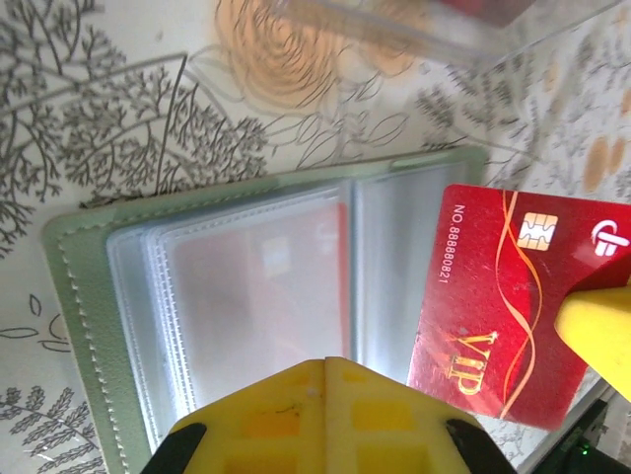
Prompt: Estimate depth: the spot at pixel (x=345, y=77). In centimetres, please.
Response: 11.8 centimetres.

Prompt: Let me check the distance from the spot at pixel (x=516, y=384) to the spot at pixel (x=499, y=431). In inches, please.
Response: 7.6 inches.

